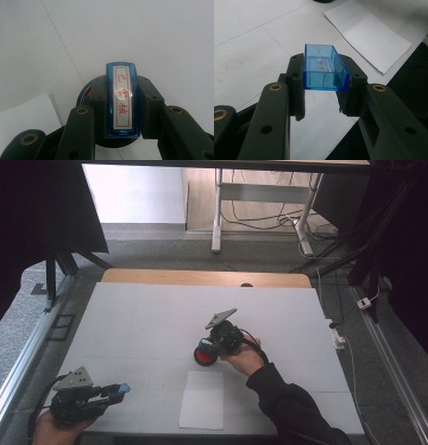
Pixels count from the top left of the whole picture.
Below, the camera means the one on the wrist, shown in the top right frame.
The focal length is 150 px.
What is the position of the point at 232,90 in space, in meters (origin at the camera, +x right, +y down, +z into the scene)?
(-0.105, 0.013, 0.165)

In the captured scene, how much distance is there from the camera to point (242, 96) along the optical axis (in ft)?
0.542

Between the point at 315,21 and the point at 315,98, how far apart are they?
5.69 inches

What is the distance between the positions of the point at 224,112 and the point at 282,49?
164mm

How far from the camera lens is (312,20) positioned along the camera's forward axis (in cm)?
25.4

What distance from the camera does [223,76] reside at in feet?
0.556

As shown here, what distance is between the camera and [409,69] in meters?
0.264

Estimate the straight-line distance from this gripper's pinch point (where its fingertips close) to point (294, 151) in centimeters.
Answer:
9.9

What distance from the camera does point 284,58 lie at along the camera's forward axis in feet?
0.669

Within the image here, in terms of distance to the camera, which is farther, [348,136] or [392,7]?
[392,7]

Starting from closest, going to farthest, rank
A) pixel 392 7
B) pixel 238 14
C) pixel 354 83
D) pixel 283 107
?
1. pixel 283 107
2. pixel 354 83
3. pixel 238 14
4. pixel 392 7

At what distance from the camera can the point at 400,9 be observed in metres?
0.340

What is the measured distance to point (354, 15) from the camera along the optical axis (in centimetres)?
28.8

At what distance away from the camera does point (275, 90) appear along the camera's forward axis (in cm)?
7.4

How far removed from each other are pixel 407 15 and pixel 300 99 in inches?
14.09

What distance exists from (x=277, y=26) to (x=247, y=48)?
0.207 ft

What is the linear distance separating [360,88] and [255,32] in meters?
0.189

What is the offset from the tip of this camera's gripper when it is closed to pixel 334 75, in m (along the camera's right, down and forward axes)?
(0.011, 0.002, -0.020)

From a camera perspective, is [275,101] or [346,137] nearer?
[275,101]

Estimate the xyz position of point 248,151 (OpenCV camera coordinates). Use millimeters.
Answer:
(-23, 23, 44)

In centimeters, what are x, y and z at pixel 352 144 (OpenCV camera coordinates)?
(3.8, 7.7, 17.7)

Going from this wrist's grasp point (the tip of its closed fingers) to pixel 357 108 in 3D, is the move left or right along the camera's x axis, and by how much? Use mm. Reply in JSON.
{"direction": "right", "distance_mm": 27}

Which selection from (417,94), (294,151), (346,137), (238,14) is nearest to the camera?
(294,151)

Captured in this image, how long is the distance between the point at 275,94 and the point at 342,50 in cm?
18.7

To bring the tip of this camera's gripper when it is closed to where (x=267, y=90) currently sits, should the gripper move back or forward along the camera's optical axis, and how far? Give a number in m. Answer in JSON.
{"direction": "back", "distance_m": 0.034}

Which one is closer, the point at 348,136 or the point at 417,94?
the point at 348,136

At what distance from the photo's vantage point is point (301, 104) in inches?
3.40
